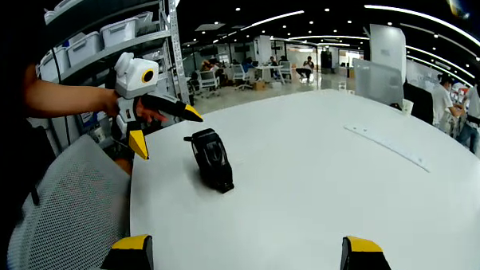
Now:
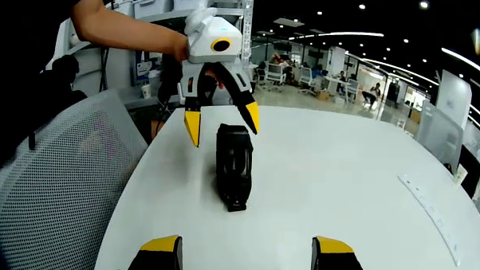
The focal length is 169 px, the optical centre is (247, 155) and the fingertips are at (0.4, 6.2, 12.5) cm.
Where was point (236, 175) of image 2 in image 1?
[218, 165]
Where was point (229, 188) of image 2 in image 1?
[217, 176]
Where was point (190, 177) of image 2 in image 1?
[179, 183]
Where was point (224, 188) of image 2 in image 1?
[213, 178]
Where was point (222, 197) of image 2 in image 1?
[213, 185]
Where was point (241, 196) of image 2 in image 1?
[227, 178]
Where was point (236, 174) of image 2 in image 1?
[218, 164]
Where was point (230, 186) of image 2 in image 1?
[217, 175]
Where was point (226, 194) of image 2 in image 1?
[216, 182]
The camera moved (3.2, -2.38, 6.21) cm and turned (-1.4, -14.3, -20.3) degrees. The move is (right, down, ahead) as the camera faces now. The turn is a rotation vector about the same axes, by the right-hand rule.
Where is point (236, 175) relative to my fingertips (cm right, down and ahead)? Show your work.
Same point in image 1: (218, 165)
Lens distortion: small
With the camera's turn undone = (218, 165) rotated by (1.4, 14.3, 20.3) degrees = (259, 158)
Disparity in x = 259 - 236 = 23 px
Pixels from centre = 259 - 247 = 12 px
Depth = (focal length · move right - pixels from centre · move ahead) / disparity = (169 · 3.2 - 12 · 6.21) / 23 = (540.8 - 74.52) / 23 = 466.28 / 23 = 20.3 cm
Right of the camera = (x - centre x) · depth / focal length = (236 - 247) · 20.3 / 169 = -1.3 cm
Down from the camera = (y - centre y) · depth / focal length = (175 - 155) · 20.3 / 169 = 2.4 cm
From the fingertips = (right, down, depth) - fingertips = (-1.3, 2.4, 20.3) - (0.4, 6.2, 12.5) = (-1.7, -3.8, 7.8) cm
Is that point where the fingertips would close? no
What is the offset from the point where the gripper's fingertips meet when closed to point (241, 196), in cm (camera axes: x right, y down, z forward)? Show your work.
Same point in image 1: (227, 178)
Lens distortion: small
With the camera's turn undone = (227, 178) rotated by (1.4, 14.3, 20.3) degrees = (263, 173)
Disparity in y = 173 - 196 = -23 px
Pixels from centre = 173 - 155 = 18 px
Depth = (focal length · move down - pixels from centre · move ahead) / disparity = (169 · (-2.38) - 18 · 6.21) / (-23) = (-402.22 - 111.78) / (-23) = -514 / (-23) = 22.3 cm
Right of the camera ≈ -0.8 cm
Down from the camera ≈ 5.6 cm
From the fingertips = (right, down, depth) - fingertips = (-0.8, 5.6, 22.3) - (0.4, 6.2, 12.5) = (-1.2, -0.6, 9.8) cm
Is that point where the fingertips would close? no
